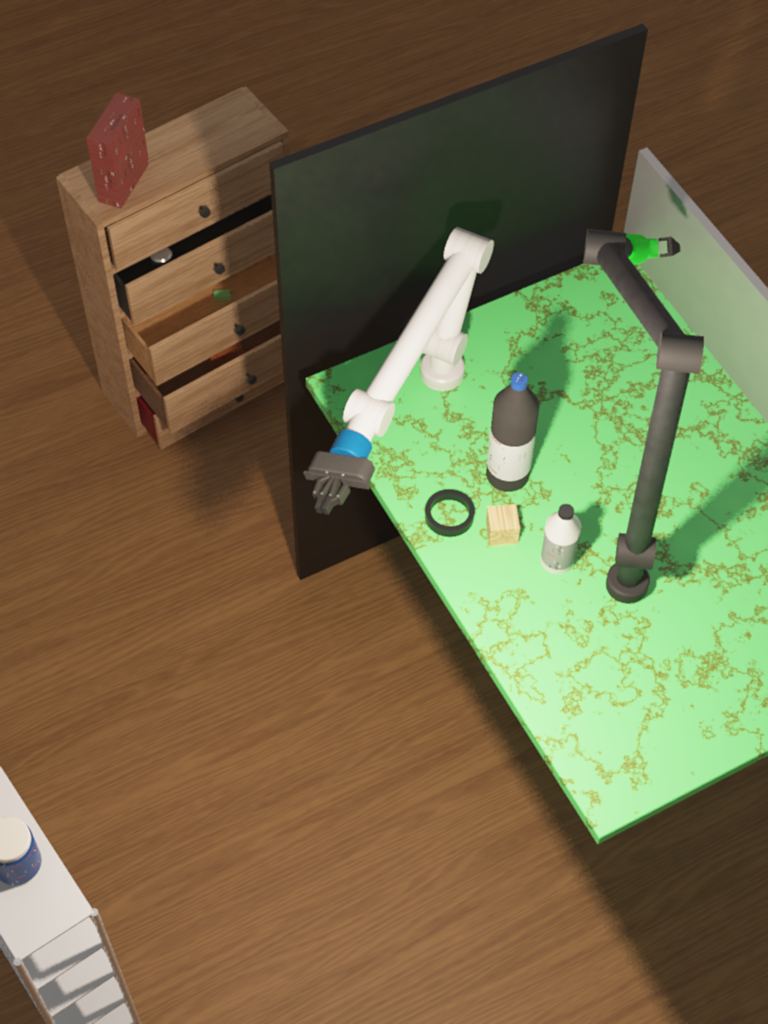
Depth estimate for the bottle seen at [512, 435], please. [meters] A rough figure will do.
3.2
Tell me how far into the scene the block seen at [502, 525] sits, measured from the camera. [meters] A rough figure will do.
3.2
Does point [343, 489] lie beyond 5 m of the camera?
no
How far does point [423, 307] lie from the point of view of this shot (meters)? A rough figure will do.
3.3
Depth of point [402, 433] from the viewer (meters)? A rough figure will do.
3.4
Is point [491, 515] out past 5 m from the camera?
no
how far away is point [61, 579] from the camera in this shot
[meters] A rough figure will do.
4.3
